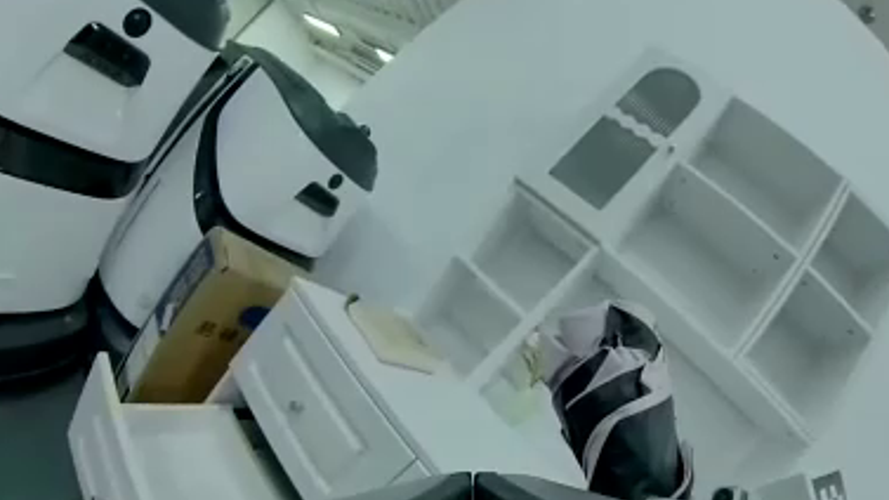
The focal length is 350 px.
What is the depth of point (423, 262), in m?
1.298
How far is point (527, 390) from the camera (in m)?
1.040
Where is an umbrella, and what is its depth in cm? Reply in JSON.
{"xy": [623, 411], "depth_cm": 19.3}
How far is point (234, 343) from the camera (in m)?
0.759
